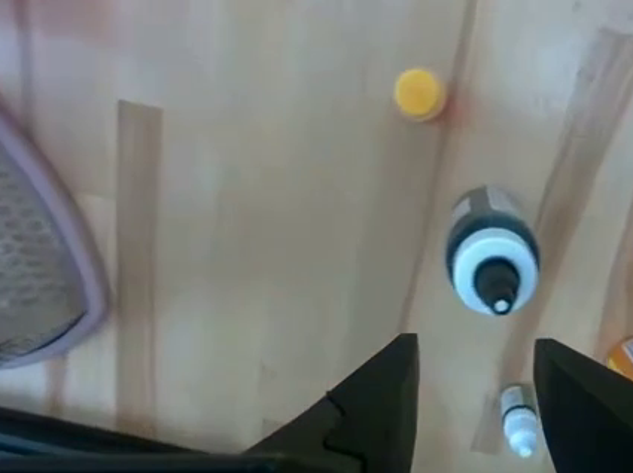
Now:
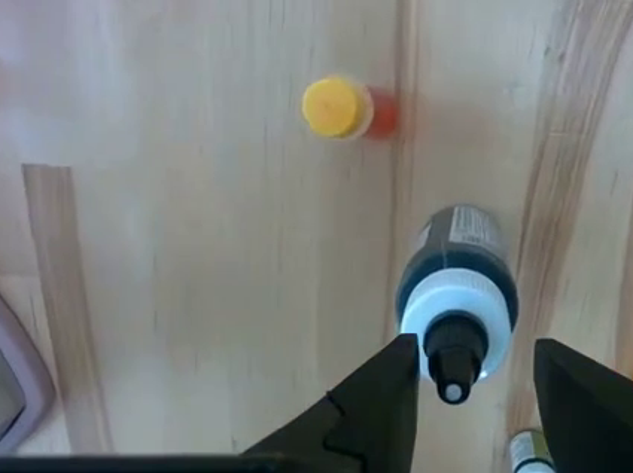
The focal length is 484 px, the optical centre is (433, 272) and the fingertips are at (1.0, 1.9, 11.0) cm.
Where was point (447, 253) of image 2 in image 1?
[492, 217]
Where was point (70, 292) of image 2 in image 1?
[141, 218]
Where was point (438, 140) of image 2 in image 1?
[483, 130]
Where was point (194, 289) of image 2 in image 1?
[252, 229]
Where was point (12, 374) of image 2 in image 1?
[80, 282]
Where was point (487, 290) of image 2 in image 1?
[522, 249]
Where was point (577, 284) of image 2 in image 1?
[575, 267]
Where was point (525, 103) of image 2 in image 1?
[556, 110]
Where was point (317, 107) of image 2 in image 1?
[408, 91]
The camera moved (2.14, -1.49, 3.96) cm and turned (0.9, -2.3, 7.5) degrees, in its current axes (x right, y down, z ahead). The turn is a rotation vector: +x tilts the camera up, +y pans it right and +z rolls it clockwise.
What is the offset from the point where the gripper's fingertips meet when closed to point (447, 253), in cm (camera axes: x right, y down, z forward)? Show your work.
Match in image 1: (492, 217)
Lens distortion: small
Without the rotation = (492, 217) rotated by (-0.9, 2.3, -7.5) degrees = (504, 216)
Shift in x = 504 - 447 = 57 px
Pixels from centre = 504 - 433 = 71 px
Depth = (focal length · move right - pixels from centre · move ahead) / shift = (484 · 2.14 - 71 · 3.96) / 57 = (1035.76 - 281.16) / 57 = 754.6 / 57 = 13.2 cm
Right of the camera = (x - centre x) · depth / focal length = (447 - 433) · 13.2 / 484 = 0.4 cm
Down from the camera = (y - centre y) · depth / focal length = (253 - 272) · 13.2 / 484 = -0.5 cm
Offset = (right, down, depth) - fingertips = (0.4, -0.5, 13.2) - (1.0, 1.9, 11.0) = (-0.6, -2.4, 2.2) cm
Between the fingers? no
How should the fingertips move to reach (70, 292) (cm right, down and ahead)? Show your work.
Match in image 1: (141, 218)
Lens distortion: small
Without the rotation = (141, 218) rotated by (-0.9, 2.3, -7.5) degrees = (163, 263)
Shift in x = 163 - 70 = 93 px
Pixels from centre = 163 - 433 = -270 px
Depth = (focal length · move right - pixels from centre · move ahead) / shift = (484 · 2.14 - (-270) · 3.96) / 93 = (1035.76 - (-1069.2)) / 93 = 2104.96 / 93 = 22.6 cm
Right of the camera ≈ -17.1 cm
Down from the camera ≈ 0.9 cm
Offset = (right, down, depth) - fingertips = (-17.1, 0.9, 22.6) - (1.0, 1.9, 11.0) = (-18.1, -1.0, 11.6) cm
Between the fingers? no
